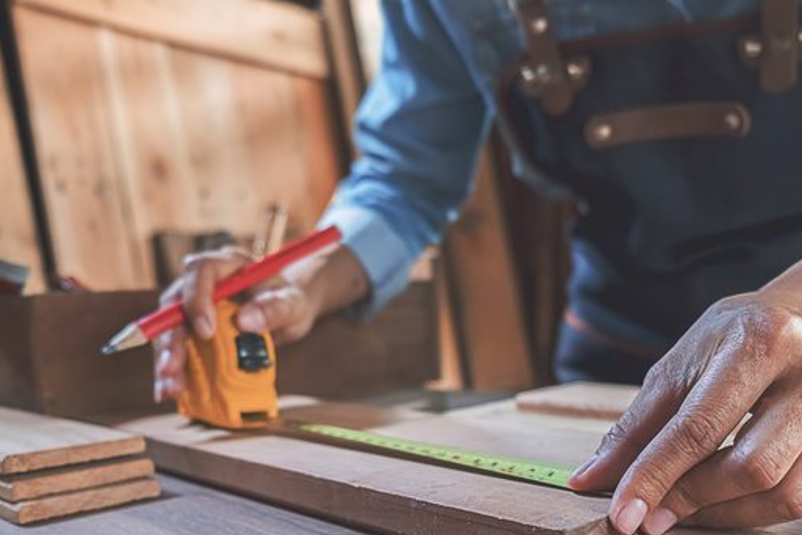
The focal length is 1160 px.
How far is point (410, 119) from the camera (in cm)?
94.9
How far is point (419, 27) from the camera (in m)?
0.903
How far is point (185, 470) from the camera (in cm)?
65.5
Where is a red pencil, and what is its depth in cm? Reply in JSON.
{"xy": [224, 291], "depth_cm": 72.0}
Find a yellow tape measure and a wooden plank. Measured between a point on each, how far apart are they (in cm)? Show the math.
Yellow tape measure: pixel (438, 452), depth ≈ 58.8 cm
Wooden plank: pixel (394, 487), depth ≈ 52.4 cm
Offset across the image ≈ 2.1 cm
Depth offset = 58.8 - 52.4 = 6.4 cm
Straight-line distance = √(offset across the image² + depth offset²) = √(2.1² + 6.4²) = 6.7 cm
